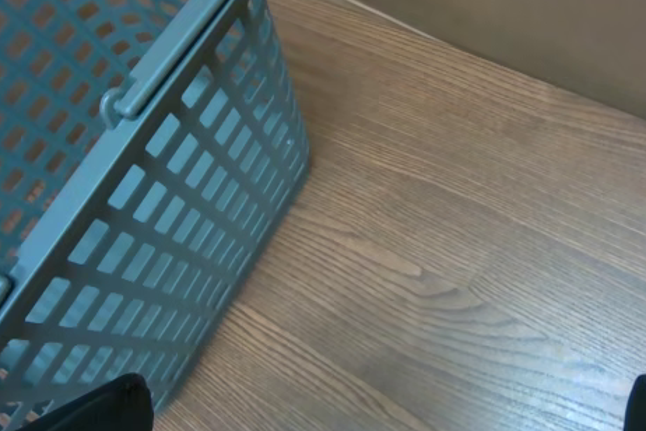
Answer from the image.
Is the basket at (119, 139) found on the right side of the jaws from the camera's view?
Nope.
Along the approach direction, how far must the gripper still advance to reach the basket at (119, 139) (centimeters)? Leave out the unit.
15.1
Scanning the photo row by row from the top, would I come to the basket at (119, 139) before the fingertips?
Yep.
